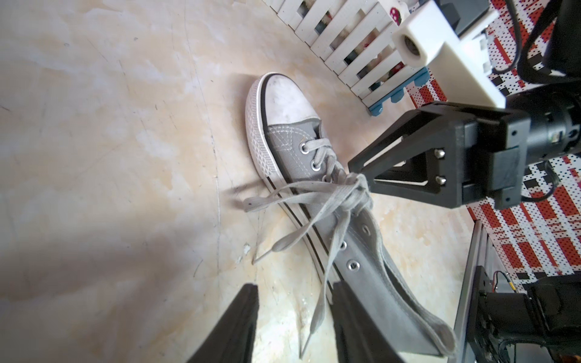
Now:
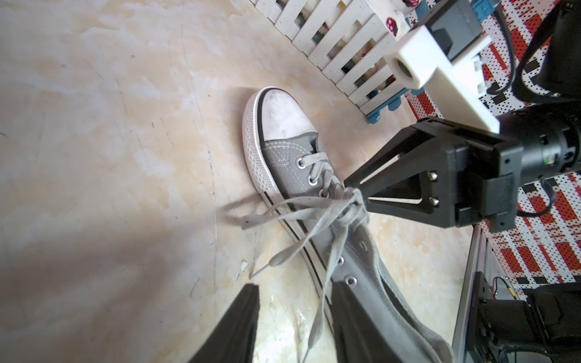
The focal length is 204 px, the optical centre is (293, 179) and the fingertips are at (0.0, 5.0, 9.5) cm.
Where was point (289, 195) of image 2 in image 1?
[292, 180]
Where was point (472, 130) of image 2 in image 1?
[478, 108]
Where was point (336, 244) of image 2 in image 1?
[338, 229]
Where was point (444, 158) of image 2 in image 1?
[452, 134]
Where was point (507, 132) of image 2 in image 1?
[513, 107]
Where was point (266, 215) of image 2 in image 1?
[269, 198]
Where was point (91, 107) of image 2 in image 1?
[95, 87]
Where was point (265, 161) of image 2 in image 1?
[269, 146]
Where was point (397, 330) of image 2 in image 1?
[400, 314]
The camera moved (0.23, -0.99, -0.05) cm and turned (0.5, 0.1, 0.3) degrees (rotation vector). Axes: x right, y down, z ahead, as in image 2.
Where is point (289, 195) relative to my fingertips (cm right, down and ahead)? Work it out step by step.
Same point in image 1: (292, 180)
Lens distortion: small
Without the rotation = (292, 180) rotated by (-0.5, -0.1, -0.3) degrees = (292, 182)
Disparity in y = 182 − 195 = -13 px
Pixels from centre = 182 − 179 = 3 px
Depth = (focal length × move down − pixels from centre × move ahead) ÷ disparity = (204 × (-0.99) − 3 × (-0.05)) ÷ (-13) = (-201.96 − (-0.15)) ÷ (-13) = -201.81 ÷ (-13) = 15.5 cm
Right of the camera = (x − centre x) × depth ÷ focal length = (289 − 293) × 15.5 ÷ 204 = -0.3 cm
Down from the camera = (y − centre y) × depth ÷ focal length = (195 − 179) × 15.5 ÷ 204 = 1.2 cm
From the fingertips = (right, down, depth) − fingertips = (-0.3, 1.2, 15.5) − (0.0, 5.0, 9.5) = (-0.3, -3.8, 6.0) cm
Would closing now pinch that exact spot? no
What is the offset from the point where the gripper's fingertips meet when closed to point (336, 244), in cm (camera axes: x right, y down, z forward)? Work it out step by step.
Same point in image 1: (338, 229)
Lens distortion: small
Without the rotation = (338, 229) rotated by (-0.5, -0.1, -0.3) degrees = (338, 231)
Disparity in y = 231 − 244 = -13 px
Pixels from centre = 231 − 179 = 52 px
Depth = (focal length × move down − pixels from centre × move ahead) ÷ disparity = (204 × (-0.99) − 52 × (-0.05)) ÷ (-13) = (-201.96 − (-2.6)) ÷ (-13) = -199.36 ÷ (-13) = 15.3 cm
Right of the camera ≈ 3.2 cm
Down from the camera ≈ 4.6 cm
From the fingertips = (right, down, depth) − fingertips = (3.2, 4.6, 15.3) − (0.0, 5.0, 9.5) = (3.2, -0.4, 5.8) cm
Would closing now pinch that exact spot? no
